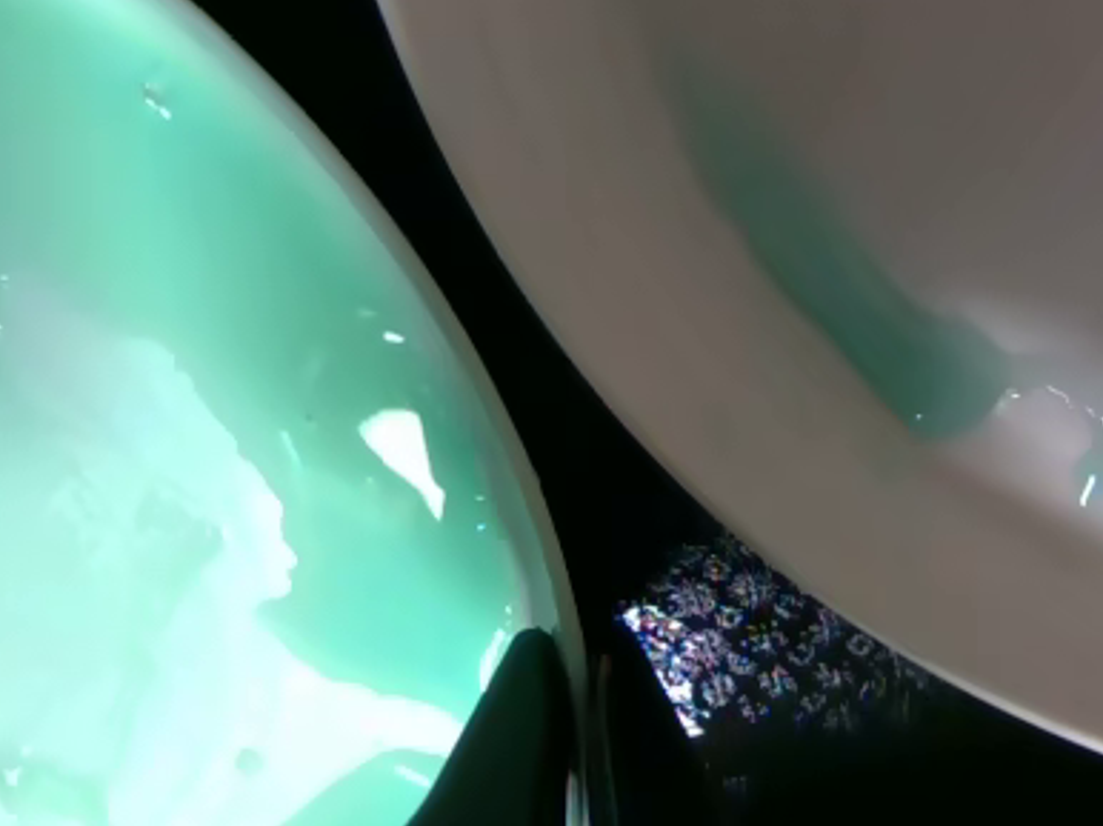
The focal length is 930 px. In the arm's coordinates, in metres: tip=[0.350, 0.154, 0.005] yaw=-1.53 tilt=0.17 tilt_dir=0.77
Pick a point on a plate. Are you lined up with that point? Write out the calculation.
Plate: pixel (961, 155)
Where the gripper would land: (571, 626)
Gap right in the picture ≈ 0.036 m
Gap up in the picture ≈ 0.055 m
Picture right, in the arm's axes = (cos(yaw), sin(yaw)) = (cos(-1.53), sin(-1.53)) = (0.041, -0.999)
Picture up, in the arm's axes = (-sin(yaw), cos(yaw)) = (0.999, 0.041)
Move = gap right · picture right + gap up · picture up = 0.036 · (0.041, -0.999) + 0.055 · (0.999, 0.041) = (0.056, -0.034) m
Goal = tip + move = (0.350, 0.154) + (0.056, -0.034) = (0.406, 0.120) m
Length of the move = √(0.056² + (-0.034)²) = 0.066 m
Lined up (within 0.02 m)? 0.066 ≥ 0.02, so no
